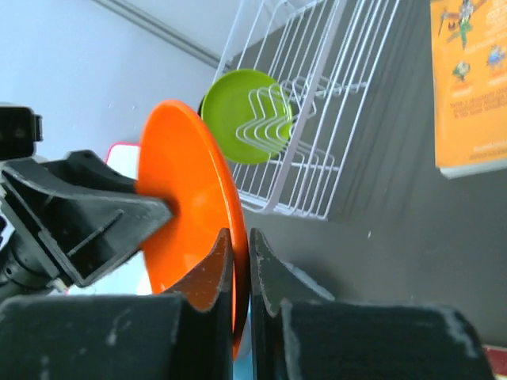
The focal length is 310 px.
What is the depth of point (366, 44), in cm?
43.2
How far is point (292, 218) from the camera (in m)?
0.454
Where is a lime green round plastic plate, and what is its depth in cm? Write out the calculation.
Pixel: (231, 106)
Endpoints: (225, 74), (273, 156)
Apparent size = sqrt((273 - 225)**2 + (156 - 74)**2) = 95 px
Real size ~ 14.9 cm
Depth = focal length * real size / apparent size = 310 * 14.9 / 95 = 48.6 cm
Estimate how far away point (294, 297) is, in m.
0.074
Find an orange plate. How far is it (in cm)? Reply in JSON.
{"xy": [184, 169], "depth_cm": 19.6}
